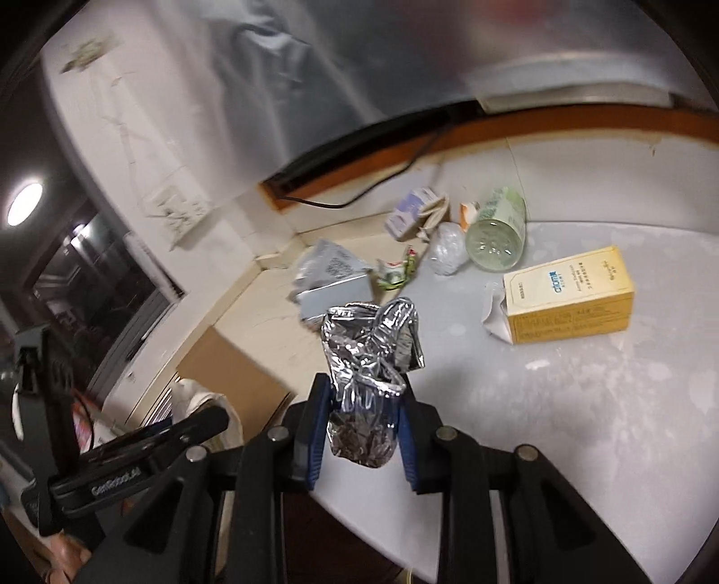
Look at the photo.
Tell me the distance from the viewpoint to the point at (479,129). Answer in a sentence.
Seen from the camera, the point at (479,129) lies at a depth of 10.0 inches.
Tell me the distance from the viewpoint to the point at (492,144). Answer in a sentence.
Seen from the camera, the point at (492,144) lies at a depth of 10.4 inches.
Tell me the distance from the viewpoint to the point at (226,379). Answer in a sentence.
Seen from the camera, the point at (226,379) lies at a depth of 16.4 inches.
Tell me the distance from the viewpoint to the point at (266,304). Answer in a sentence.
Seen from the camera, the point at (266,304) lies at a depth of 22.5 inches.
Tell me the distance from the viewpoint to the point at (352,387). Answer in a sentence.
Seen from the camera, the point at (352,387) lies at a depth of 4.0 inches.
